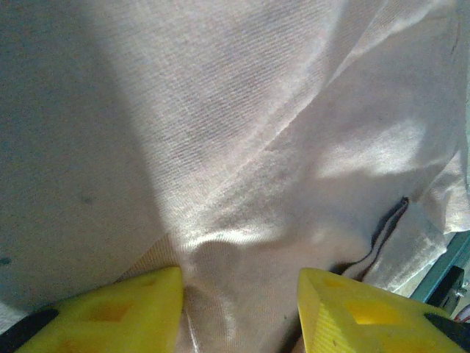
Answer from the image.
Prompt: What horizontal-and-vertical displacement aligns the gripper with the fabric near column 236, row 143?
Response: left by 0.1 cm; up by 4.4 cm

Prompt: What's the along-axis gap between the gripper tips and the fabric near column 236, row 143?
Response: 1.0 cm

